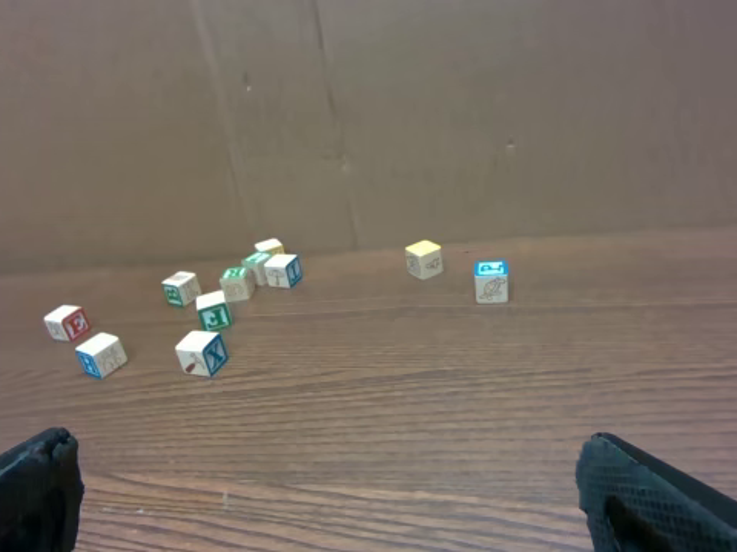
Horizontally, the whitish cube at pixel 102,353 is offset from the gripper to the left.
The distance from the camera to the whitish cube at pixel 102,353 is 19 inches.
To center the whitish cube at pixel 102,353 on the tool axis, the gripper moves 9 inches left and 8 inches down.
